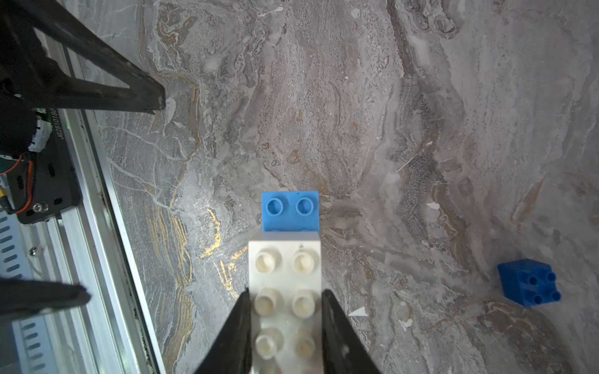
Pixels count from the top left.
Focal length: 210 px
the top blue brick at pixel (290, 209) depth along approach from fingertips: 1.1 inches
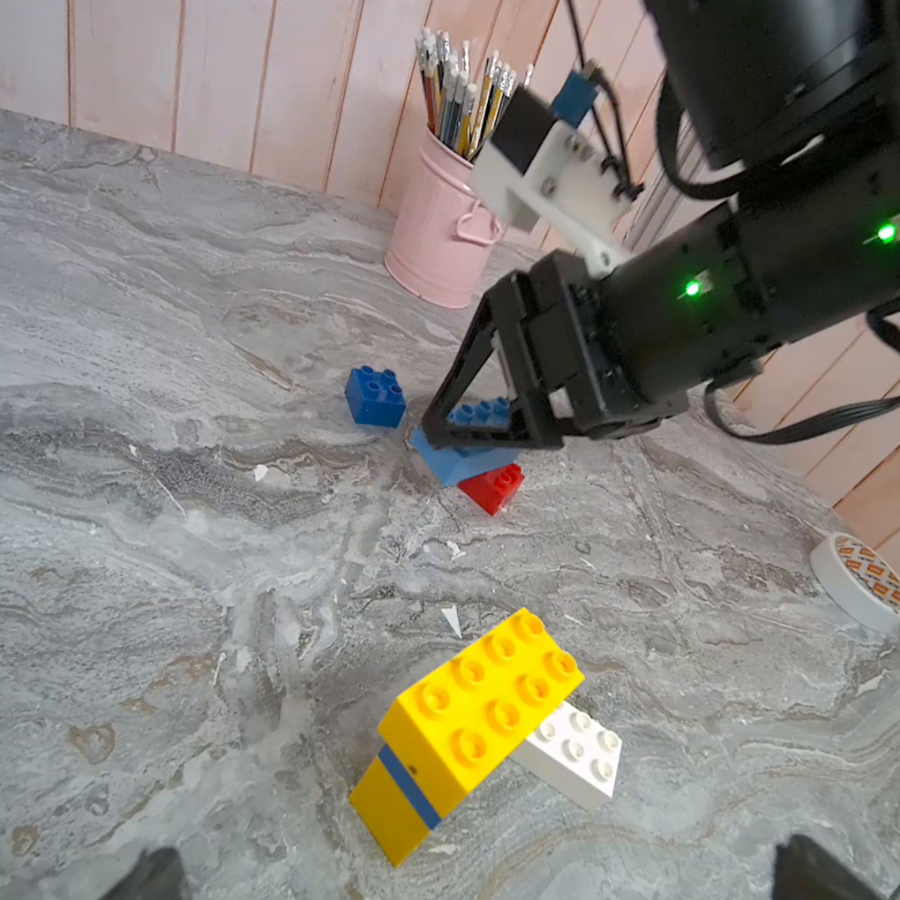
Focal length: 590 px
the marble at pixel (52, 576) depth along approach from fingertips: 5.8 inches
